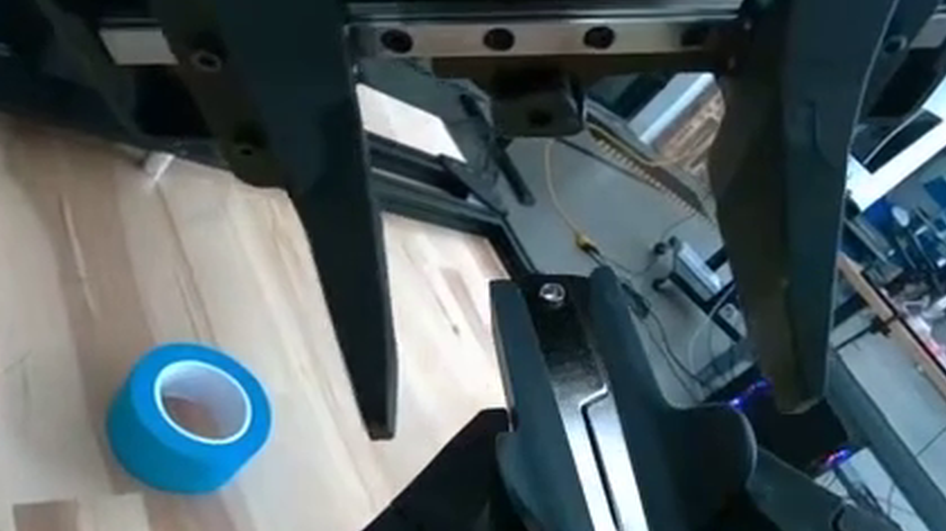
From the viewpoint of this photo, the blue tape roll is 0.284 m away.
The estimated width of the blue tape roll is 0.057 m.
